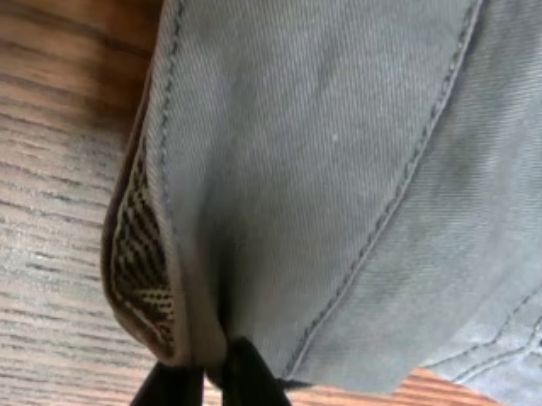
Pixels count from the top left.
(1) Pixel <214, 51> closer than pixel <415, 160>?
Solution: Yes
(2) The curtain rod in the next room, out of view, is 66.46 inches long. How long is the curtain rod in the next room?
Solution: 66.46 inches
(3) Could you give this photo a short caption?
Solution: Stitched fabric on a wooden surface
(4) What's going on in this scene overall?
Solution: A piece of grey twill fabric with stitched seams lies on a wood-grain surface. Its left edge is folded, showing a brown patterned underside, and dark gripper tips are at the bottom of the view by that edge.
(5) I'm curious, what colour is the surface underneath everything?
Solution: Brown
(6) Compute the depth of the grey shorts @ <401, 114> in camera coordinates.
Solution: 11.1 cm
